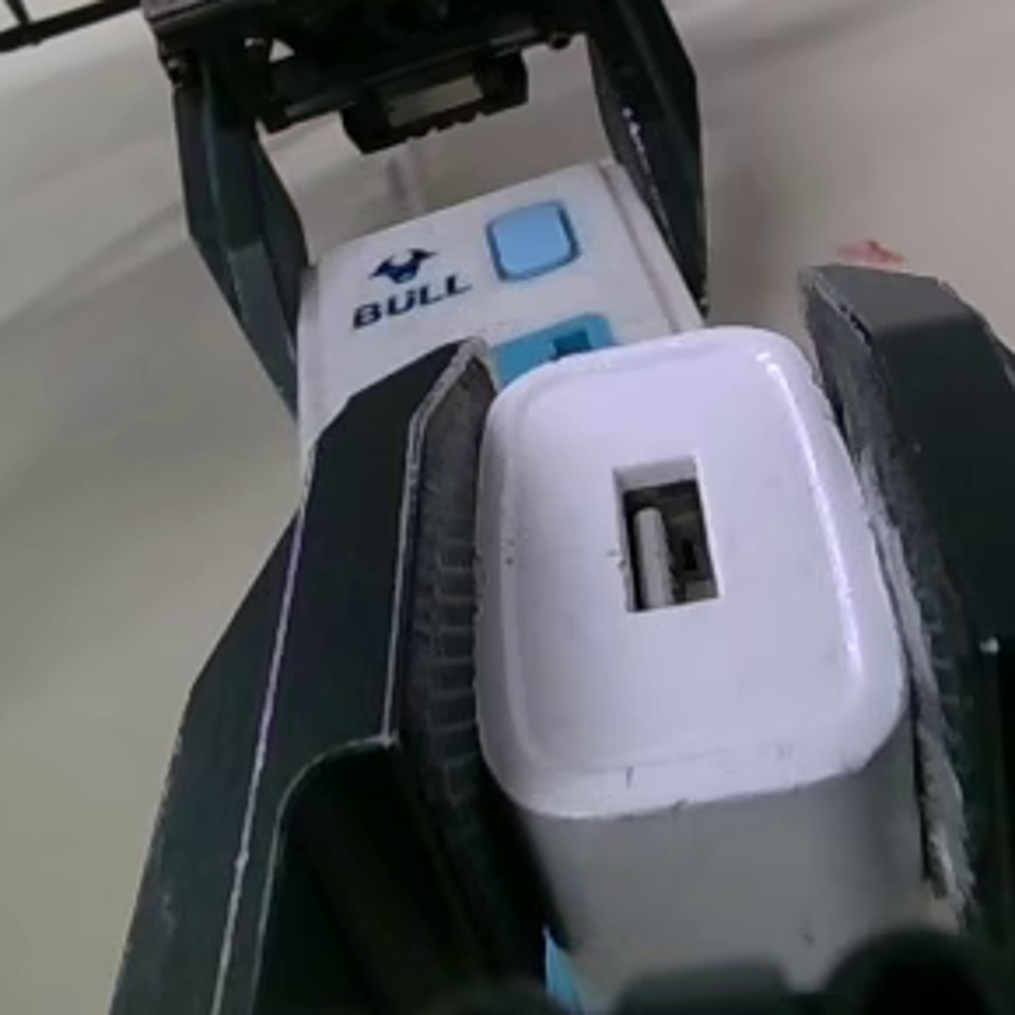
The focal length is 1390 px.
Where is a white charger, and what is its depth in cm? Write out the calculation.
Position in the image: (687, 642)
Opposite edges: (480, 681), (898, 643)
Size in pixels = √((898 − 480)² + (681 − 643)²) = 420 px
Real size ≈ 2.2 cm
Distance from the camera = focal length × real size / size in pixels = 1390 × 2.2 / 420 = 7.3 cm
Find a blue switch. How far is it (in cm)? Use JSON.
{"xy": [533, 239], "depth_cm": 20.6}
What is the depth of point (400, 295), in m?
0.20
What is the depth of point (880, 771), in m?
0.07
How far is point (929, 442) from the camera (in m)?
0.07
